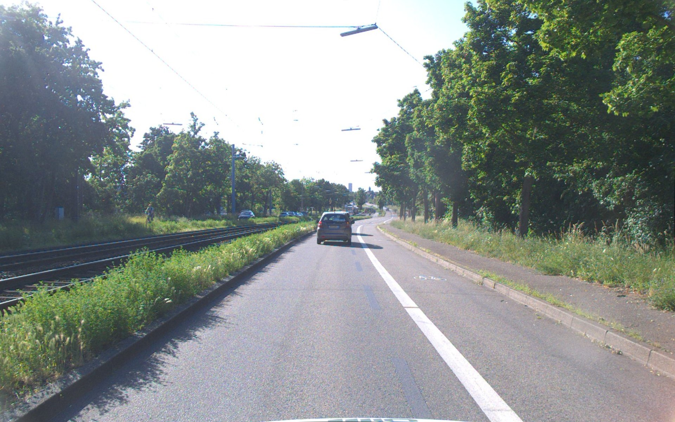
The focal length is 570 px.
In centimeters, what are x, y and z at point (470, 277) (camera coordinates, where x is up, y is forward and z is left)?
(-167, 1427, -320)

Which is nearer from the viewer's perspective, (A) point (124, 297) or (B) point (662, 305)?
(A) point (124, 297)

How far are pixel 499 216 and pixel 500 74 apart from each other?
2201cm

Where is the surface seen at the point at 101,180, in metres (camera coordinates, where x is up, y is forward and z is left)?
(2.71, 59.83, 25.52)

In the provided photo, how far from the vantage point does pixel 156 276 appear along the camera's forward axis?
7784 mm

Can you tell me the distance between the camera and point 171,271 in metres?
8.37

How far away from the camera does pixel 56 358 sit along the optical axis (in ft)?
15.4

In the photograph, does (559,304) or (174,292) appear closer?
(174,292)

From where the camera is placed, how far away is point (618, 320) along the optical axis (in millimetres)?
7530

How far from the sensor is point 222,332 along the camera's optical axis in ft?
23.4

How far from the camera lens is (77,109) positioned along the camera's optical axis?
96.7 feet

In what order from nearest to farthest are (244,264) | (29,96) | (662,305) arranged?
(662,305) → (244,264) → (29,96)

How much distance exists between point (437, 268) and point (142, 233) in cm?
1794

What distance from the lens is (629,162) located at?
1875cm

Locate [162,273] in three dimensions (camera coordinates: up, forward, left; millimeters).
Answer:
(-922, 8282, 2636)

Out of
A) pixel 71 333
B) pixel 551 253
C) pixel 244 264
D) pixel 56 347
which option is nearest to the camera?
pixel 56 347

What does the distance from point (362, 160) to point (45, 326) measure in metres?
68.0

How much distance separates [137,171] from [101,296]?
7319 cm

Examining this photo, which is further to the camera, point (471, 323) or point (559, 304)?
point (559, 304)

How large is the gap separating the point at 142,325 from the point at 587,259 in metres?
9.53

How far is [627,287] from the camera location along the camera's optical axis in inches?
422

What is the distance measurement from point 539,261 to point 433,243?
1273cm

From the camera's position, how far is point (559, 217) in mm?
28252
